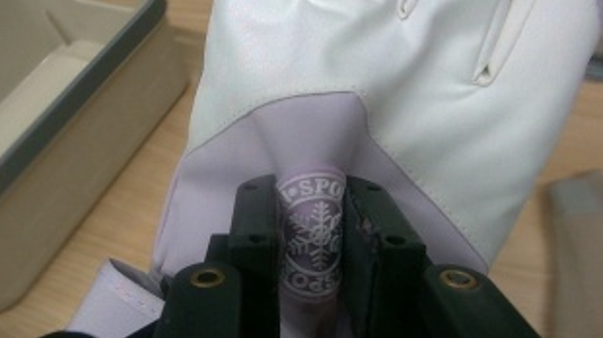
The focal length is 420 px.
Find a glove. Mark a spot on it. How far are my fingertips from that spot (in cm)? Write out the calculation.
Where the fingertips would meet: pixel (299, 218), depth: about 11.2 cm
Glove: pixel (393, 70), depth: about 9.6 cm
Ahead = object depth - fingertip depth = 9.6 - 11.2 = -1.6 cm
Right of the fingertips: about 2.0 cm
Down from the fingertips: about -3.5 cm
Total distance = sqrt(ahead^2 + right^2 + down^2) = sqrt((-1.6)^2 + 2.0^2 + (-3.5)^2) = 4.3 cm
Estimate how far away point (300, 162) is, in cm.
9.8
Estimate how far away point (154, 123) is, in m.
0.339
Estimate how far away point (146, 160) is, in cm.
33.2
